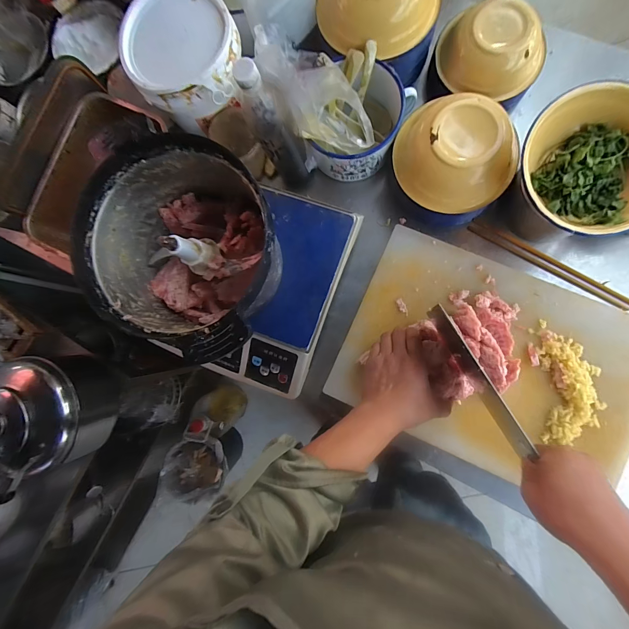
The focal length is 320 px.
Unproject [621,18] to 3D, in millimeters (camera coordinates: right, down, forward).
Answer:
(1204, -1162, 1245)

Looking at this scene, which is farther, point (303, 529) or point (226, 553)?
point (303, 529)

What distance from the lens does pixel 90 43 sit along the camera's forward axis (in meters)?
0.60

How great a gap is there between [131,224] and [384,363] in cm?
38.9

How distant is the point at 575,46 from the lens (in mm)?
580

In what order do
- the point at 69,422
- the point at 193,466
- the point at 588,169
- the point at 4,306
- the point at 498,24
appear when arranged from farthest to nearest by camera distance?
the point at 193,466 → the point at 4,306 → the point at 69,422 → the point at 498,24 → the point at 588,169

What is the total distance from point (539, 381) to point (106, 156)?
68.1 cm

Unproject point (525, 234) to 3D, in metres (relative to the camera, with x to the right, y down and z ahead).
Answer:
(0.370, -0.139, 0.555)

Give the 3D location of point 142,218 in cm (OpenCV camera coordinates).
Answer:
(-23.0, -12.8, 42.5)

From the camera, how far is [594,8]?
1263 millimetres

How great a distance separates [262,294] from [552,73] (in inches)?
28.05

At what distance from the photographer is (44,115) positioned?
504 mm

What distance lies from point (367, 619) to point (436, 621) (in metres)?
0.04

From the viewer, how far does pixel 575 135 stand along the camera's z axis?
0.46 m

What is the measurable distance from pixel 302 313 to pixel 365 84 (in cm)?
39.5

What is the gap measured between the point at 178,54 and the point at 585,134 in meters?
0.61

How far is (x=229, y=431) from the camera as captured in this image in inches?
51.75

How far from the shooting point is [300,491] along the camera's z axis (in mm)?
315

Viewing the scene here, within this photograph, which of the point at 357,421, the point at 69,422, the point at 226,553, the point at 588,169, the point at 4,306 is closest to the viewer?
the point at 226,553

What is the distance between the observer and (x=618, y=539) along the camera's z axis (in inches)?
10.91

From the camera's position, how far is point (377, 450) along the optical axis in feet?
1.22

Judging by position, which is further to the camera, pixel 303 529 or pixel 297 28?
pixel 297 28

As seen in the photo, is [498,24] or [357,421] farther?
[498,24]
